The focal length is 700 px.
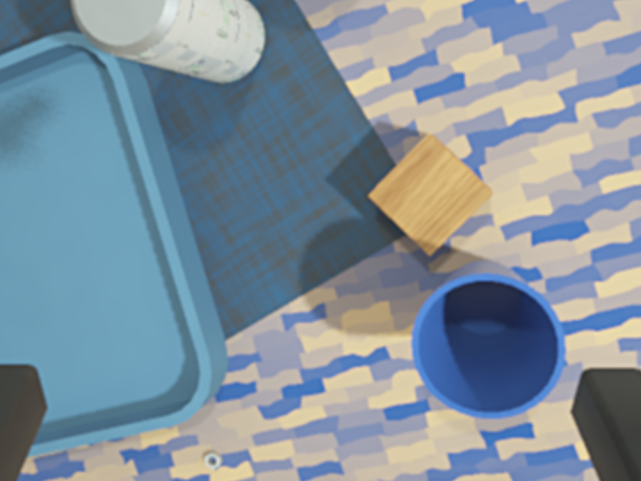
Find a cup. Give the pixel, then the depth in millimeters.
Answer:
(489,343), 404 millimeters

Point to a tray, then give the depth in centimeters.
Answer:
[52,238], 47.4 centimeters

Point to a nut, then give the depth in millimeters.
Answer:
(215,455), 466 millimeters

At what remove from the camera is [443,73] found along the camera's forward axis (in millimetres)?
410

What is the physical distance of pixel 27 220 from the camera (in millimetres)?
477

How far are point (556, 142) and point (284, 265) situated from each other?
0.176 meters

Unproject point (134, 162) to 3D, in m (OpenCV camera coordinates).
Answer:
(-0.122, -0.051, 0.454)

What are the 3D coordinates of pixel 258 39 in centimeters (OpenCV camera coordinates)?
(-3.7, -11.8, 41.4)

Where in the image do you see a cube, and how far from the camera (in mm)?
(430, 194), 374 mm

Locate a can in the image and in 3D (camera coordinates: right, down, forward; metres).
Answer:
[164, 11], at (-0.068, -0.099, 0.301)

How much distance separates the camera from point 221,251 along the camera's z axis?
452 mm

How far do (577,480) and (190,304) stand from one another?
25.3cm

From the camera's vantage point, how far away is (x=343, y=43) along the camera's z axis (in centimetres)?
42.0

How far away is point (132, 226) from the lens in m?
0.460

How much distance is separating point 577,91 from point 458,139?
0.069 meters

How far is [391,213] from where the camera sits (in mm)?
379

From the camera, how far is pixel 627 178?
15.59 inches

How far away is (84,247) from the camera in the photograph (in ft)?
1.541
